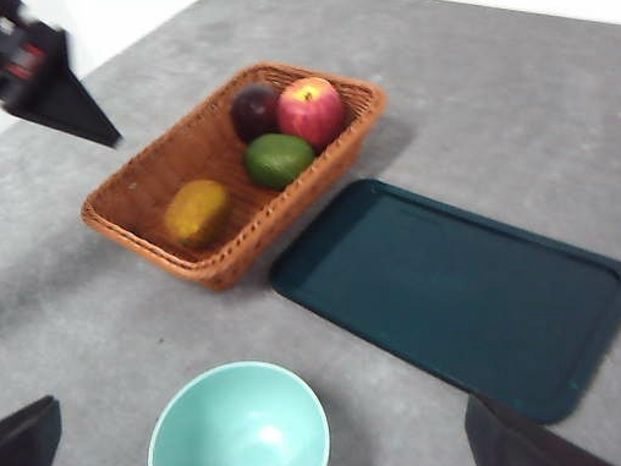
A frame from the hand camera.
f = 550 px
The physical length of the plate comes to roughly 0.269 m.
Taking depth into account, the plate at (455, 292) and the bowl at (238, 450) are 0.216 m apart.
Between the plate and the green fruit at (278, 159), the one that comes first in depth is the plate.
